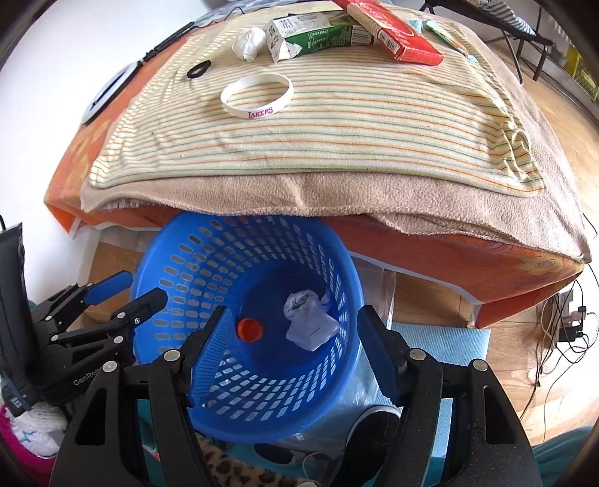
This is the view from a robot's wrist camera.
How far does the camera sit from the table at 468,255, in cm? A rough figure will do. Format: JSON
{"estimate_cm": 18}

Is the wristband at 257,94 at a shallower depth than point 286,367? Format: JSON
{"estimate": true}

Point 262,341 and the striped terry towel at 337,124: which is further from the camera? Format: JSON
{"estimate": "point 262,341"}

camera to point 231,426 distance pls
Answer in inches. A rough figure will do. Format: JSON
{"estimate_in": 7}

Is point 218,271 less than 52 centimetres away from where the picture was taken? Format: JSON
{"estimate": true}

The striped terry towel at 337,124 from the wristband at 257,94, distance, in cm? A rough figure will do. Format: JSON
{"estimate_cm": 9}

